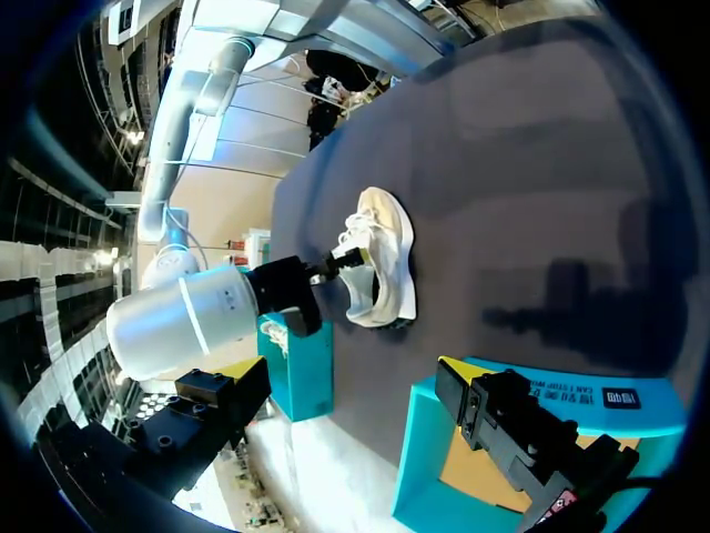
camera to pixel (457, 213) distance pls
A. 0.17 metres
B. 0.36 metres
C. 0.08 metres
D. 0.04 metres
B
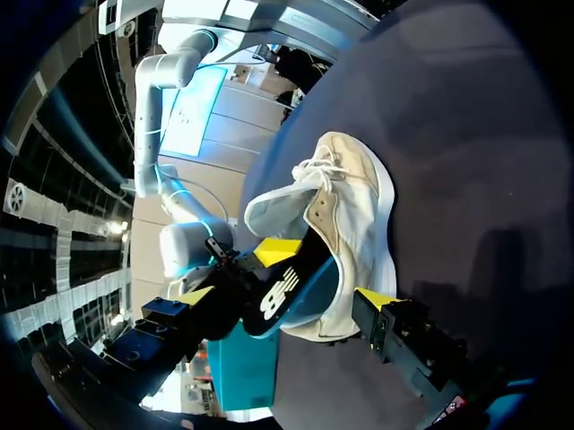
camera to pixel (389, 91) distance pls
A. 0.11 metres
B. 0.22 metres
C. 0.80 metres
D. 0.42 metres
B
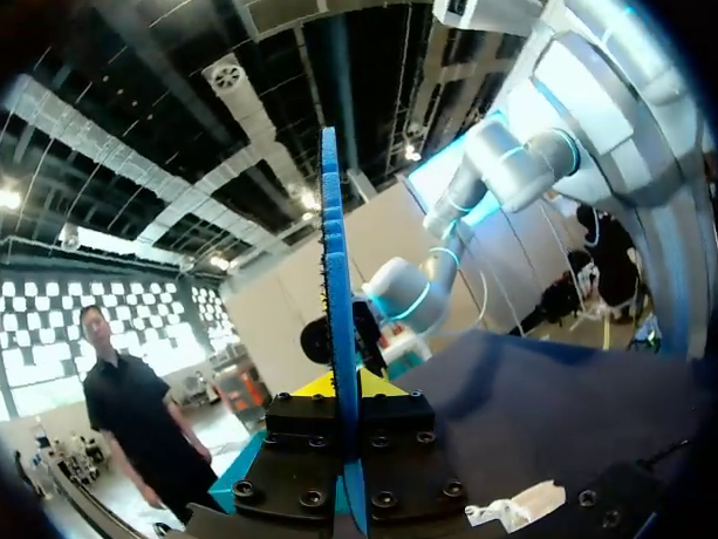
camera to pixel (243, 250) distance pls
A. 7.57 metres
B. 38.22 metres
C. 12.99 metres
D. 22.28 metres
A
